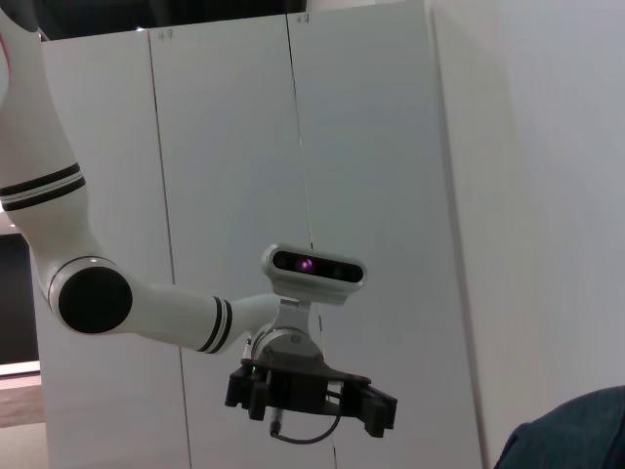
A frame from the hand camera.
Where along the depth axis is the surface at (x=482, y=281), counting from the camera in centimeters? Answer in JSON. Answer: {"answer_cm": 134}
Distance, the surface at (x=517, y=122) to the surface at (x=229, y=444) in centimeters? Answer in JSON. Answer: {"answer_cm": 101}
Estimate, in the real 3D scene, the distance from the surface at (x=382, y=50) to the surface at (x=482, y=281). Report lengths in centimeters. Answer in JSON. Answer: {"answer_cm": 65}
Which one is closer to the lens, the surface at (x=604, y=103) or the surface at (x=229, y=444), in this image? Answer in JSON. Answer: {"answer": "surface at (x=604, y=103)"}
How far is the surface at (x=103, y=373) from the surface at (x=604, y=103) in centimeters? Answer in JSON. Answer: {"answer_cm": 127}
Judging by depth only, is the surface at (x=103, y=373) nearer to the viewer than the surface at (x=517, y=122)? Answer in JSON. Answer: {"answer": false}
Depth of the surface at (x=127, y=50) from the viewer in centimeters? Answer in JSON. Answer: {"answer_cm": 154}
